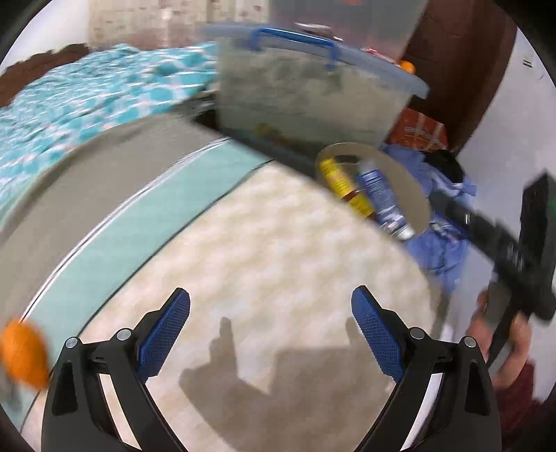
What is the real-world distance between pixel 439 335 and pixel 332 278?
149 millimetres

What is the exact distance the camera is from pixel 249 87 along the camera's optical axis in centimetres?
36.8

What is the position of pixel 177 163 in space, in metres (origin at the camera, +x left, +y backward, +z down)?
(0.124, -0.246, -0.090)

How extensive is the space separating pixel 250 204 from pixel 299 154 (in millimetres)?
290

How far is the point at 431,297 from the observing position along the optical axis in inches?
7.20

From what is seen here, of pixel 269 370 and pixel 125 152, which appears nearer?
pixel 269 370

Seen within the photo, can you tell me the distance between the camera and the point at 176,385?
115 mm

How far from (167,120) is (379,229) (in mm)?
382

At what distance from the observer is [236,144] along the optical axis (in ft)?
0.926

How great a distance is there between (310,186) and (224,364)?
0.203 m

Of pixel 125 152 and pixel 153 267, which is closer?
pixel 153 267

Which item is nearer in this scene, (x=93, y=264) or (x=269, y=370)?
(x=269, y=370)

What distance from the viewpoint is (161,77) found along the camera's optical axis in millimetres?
479

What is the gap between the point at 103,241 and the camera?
0.561 ft

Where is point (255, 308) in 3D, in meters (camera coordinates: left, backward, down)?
(0.014, -0.161, 0.059)

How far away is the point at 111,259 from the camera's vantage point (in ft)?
0.532

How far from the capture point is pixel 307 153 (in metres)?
0.444
